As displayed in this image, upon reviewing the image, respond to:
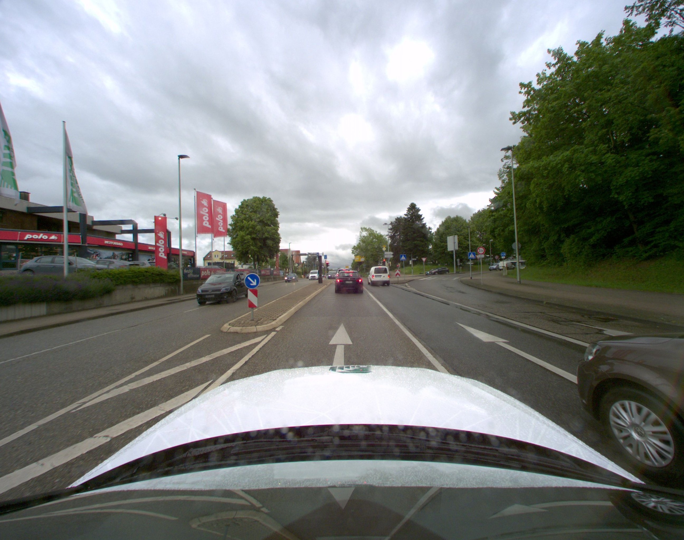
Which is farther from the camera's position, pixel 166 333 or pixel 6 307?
pixel 6 307

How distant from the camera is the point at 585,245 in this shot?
19.1m

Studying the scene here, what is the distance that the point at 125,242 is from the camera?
33.9 meters

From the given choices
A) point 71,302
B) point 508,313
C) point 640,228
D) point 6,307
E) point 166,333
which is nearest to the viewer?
point 166,333

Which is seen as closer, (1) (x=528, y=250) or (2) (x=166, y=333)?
(2) (x=166, y=333)

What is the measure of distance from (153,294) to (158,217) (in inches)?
232

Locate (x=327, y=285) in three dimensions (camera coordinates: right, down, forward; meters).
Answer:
(-1.83, 1.60, 24.75)

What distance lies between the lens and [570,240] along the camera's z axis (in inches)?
777

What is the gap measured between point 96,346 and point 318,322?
4.99 m

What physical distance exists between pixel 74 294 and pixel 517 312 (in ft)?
58.5

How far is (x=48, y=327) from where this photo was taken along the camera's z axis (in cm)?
846

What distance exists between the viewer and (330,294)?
1559 centimetres

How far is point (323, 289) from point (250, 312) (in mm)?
11547

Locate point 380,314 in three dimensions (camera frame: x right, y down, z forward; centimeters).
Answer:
(112, 151, 841)

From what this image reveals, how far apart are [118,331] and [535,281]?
24442 mm

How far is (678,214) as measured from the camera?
1367cm

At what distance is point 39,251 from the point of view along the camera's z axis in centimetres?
2637

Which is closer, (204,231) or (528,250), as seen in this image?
(204,231)

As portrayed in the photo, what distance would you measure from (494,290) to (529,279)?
9159 mm

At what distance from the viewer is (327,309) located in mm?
9566

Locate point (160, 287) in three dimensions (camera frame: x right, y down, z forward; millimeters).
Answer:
(-12408, 1221, 17088)

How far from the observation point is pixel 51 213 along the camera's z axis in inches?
1116

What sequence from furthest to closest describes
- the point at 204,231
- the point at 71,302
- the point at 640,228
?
1. the point at 204,231
2. the point at 640,228
3. the point at 71,302
